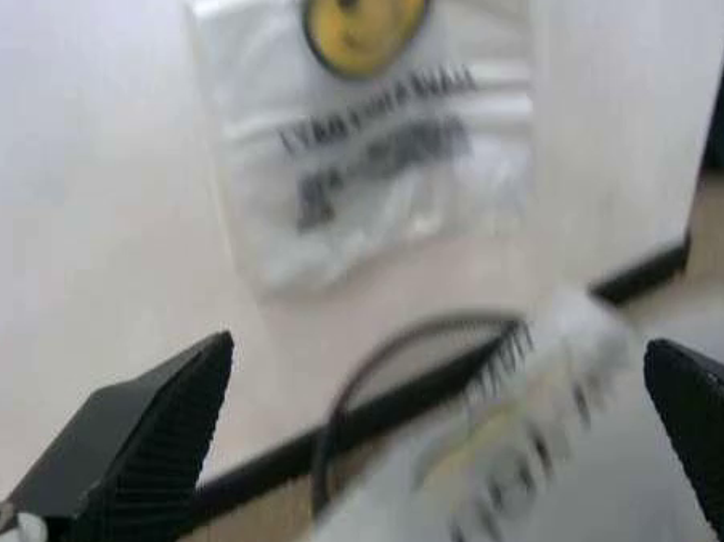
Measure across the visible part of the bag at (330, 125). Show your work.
Real size ≈ 30.2 cm
Edges: (214, 125), (530, 125)
Size in the image = 530 - 214 = 316 px
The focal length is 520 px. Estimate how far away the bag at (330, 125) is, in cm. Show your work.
Depth = focal length · real size / size in the image = 520 · 30.2 / 316 = 49.7 cm
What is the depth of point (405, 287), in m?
0.629
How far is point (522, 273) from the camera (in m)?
0.706
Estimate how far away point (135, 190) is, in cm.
45.4
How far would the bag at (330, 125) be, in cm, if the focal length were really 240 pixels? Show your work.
Depth = focal length · real size / size in the image = 240 · 30.2 / 316 = 22.9 cm
